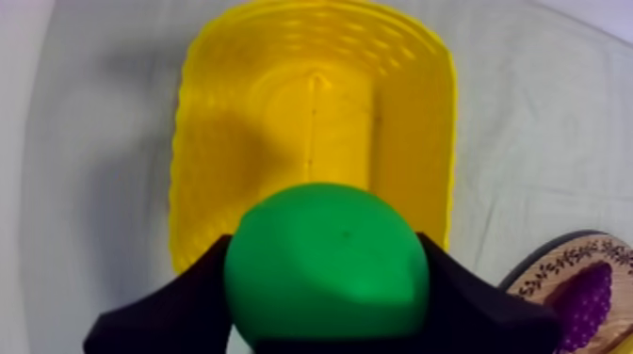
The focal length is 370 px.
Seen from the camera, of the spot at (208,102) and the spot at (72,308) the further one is the spot at (72,308).
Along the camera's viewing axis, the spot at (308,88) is 33.0 centimetres out.
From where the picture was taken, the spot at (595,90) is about 35.8 centimetres away.
